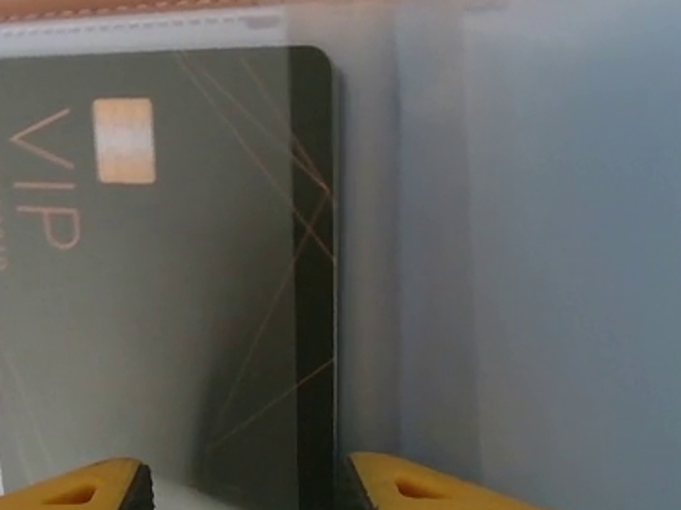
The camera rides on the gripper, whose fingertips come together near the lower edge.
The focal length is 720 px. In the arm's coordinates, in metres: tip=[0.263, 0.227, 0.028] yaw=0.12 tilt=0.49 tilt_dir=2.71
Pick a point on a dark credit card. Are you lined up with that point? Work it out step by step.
Dark credit card: at (149, 324)
Where the gripper would land: (263, 468)
Error right in the image ≈ -0.017 m
Error up in the image ≈ 0.019 m
Image right, in the arm's axes = (cos(yaw), sin(yaw)) = (cos(0.12), sin(0.12)) = (0.993, 0.120)
Image up, in the arm's axes = (-sin(yaw), cos(yaw)) = (-0.120, 0.993)
Move = error right × image right + error up × image up = -0.017 × (0.993, 0.120) + 0.019 × (-0.120, 0.993) = (-0.019, 0.017) m
Goal = tip + move = (0.263, 0.227) + (-0.019, 0.017) = (0.244, 0.244) m
Length of the move = √((-0.019)² + 0.017²) = 0.025 m
Lined up (within 0.02 m)? 0.025 ≥ 0.02, so no
